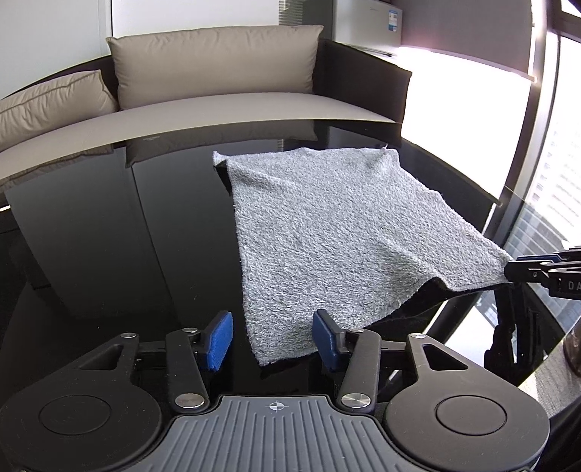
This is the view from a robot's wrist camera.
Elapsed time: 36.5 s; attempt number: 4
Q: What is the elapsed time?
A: The elapsed time is 36.5 s.
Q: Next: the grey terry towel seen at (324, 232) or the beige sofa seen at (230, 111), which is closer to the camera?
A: The grey terry towel
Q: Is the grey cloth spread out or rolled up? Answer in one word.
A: Spread
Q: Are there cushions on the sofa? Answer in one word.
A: Yes
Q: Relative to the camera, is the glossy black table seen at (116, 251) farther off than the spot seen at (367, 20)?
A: No
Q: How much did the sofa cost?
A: I can't tell the sofa's price from the photo.
